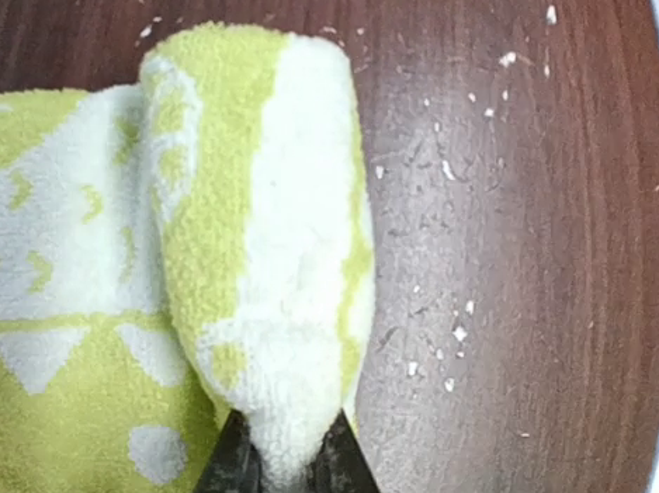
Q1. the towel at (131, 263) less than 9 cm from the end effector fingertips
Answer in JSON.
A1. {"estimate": true}

